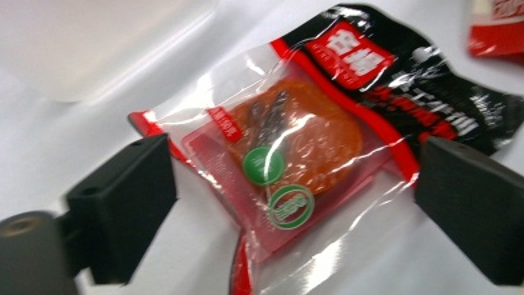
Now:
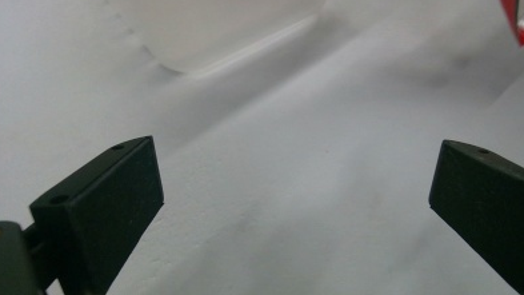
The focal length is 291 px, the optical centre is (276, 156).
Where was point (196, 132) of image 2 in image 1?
[91, 164]
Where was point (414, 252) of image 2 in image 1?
[305, 257]
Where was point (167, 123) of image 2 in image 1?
[62, 159]
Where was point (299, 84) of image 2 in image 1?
[194, 92]
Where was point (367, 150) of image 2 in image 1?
hidden
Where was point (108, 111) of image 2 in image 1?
[2, 156]
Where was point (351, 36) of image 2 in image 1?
[250, 27]
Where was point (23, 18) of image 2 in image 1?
out of view
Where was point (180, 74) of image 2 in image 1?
[73, 103]
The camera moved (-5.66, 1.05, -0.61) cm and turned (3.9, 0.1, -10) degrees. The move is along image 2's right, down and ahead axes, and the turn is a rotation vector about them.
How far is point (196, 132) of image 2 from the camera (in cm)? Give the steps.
In image 1: (91, 164)
Lens distortion: small
With the camera's turn undone = (91, 164) rotated by (-3.9, -0.1, 10) degrees = (90, 151)
Disparity in x = 90 - 196 = -106 px
Pixels from centre = 90 - 276 = -186 px
Depth = (focal length * move right - pixels from centre * move ahead) / disparity = (291 * (-5.66) - (-186) * (-0.61)) / (-106) = (-1647.06 - 113.46) / (-106) = -1760.52 / (-106) = 16.6 cm
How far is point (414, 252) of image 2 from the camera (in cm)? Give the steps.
In image 1: (305, 257)
Lens distortion: small
With the camera's turn undone = (305, 257) rotated by (-3.9, -0.1, 10) degrees = (285, 283)
Disparity in x = 285 - 414 = -129 px
Pixels from centre = 285 - 276 = 9 px
Depth = (focal length * move right - pixels from centre * move ahead) / disparity = (291 * (-5.66) - 9 * (-0.61)) / (-129) = (-1647.06 - (-5.49)) / (-129) = -1641.57 / (-129) = 12.7 cm
